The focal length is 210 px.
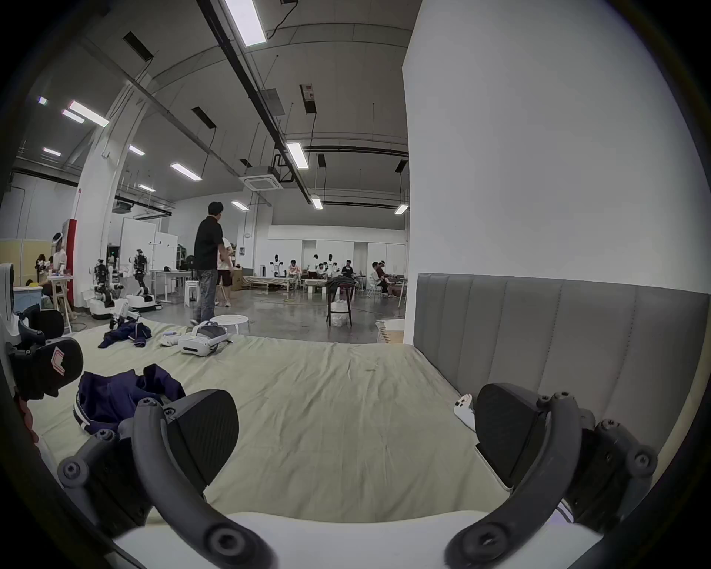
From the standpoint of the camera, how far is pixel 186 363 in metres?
0.596

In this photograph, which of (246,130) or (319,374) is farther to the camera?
(246,130)

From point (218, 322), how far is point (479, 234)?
1640mm

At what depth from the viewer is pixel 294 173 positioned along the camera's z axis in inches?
209.48

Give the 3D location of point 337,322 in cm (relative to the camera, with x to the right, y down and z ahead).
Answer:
(-28.2, 57.1, 322.3)

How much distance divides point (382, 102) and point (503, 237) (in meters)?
5.892

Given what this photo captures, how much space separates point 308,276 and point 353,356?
669.4cm

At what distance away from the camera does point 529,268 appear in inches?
14.91

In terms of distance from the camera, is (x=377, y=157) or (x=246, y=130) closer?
(x=246, y=130)

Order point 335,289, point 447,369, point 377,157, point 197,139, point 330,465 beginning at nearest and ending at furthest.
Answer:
point 330,465, point 447,369, point 335,289, point 197,139, point 377,157

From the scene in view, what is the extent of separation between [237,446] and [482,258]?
827 mm

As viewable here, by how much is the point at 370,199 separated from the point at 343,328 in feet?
20.488

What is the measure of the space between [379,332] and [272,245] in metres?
6.042

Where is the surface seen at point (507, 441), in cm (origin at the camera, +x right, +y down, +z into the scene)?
(5.7, 5.8, 5.0)

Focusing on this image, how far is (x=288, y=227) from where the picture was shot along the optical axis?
747.3cm

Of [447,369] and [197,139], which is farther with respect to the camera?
[197,139]

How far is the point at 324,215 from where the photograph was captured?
7.670m

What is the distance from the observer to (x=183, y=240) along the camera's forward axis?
6671mm

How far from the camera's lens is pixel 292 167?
16.545 ft

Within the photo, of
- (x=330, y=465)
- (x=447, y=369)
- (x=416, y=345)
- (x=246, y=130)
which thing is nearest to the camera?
(x=330, y=465)

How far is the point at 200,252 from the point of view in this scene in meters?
2.236

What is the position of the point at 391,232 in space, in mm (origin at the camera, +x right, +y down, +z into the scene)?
(1349, -1945, 7557)

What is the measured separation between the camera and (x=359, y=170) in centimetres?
745.3
